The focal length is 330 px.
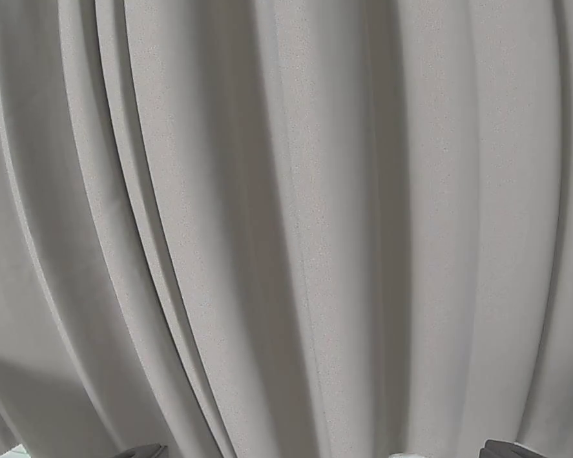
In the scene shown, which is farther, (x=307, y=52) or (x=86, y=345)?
(x=86, y=345)

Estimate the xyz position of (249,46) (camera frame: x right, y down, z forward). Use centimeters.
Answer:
(-4.6, -21.1, 37.0)

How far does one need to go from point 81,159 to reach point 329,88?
28.5 centimetres

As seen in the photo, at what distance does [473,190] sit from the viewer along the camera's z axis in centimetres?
36.2

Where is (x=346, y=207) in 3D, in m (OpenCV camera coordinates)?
(0.064, -0.024, 0.358)

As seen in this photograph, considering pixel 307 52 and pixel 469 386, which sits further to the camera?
pixel 469 386

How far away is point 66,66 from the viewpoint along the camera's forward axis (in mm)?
333

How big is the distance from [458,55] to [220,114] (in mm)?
273

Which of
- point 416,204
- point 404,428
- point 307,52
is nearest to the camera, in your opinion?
point 307,52

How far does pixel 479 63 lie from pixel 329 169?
0.21 metres

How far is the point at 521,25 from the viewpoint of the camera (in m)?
0.28

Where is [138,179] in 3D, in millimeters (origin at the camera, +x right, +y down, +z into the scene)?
(-162, -56, 357)

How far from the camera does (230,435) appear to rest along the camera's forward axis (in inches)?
17.42

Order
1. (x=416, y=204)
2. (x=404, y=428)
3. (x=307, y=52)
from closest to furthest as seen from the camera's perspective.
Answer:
(x=307, y=52) → (x=416, y=204) → (x=404, y=428)

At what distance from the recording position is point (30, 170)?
1.284ft

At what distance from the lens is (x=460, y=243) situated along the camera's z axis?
0.38 meters

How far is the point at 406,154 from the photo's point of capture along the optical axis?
394 mm

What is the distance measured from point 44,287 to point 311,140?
41.6 centimetres

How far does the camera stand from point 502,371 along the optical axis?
0.38 meters

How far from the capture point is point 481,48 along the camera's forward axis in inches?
12.41

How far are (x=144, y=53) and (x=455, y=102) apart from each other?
1.122 ft

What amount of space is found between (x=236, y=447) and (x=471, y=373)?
1.226 feet

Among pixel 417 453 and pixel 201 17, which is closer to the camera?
pixel 201 17
